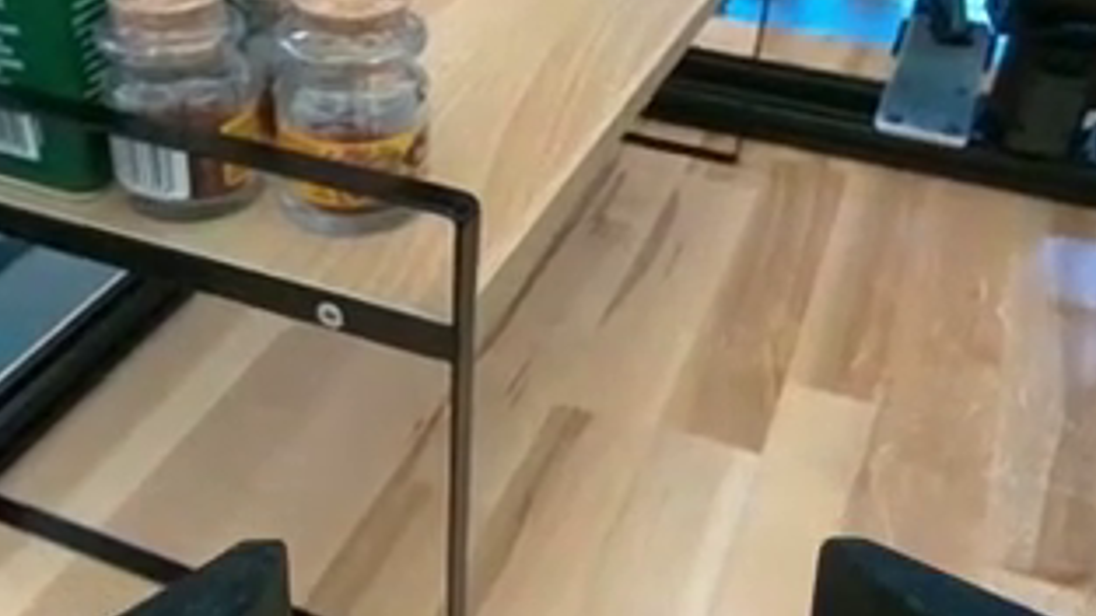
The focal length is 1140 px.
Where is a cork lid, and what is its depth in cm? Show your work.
Position in the image: (344, 1)
Opposite edges: (292, 3), (411, 3)
Apparent size = 411 - 292 = 119 px
Actual size ≈ 3.0 cm
Distance from the camera = focal length × actual size / apparent size = 1140 × 3.0 / 119 = 28.7 cm
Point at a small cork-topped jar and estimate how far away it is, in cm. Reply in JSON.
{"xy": [183, 71], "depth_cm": 29.1}
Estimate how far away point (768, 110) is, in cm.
68.0
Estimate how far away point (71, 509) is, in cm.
43.6
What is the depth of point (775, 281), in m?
0.567
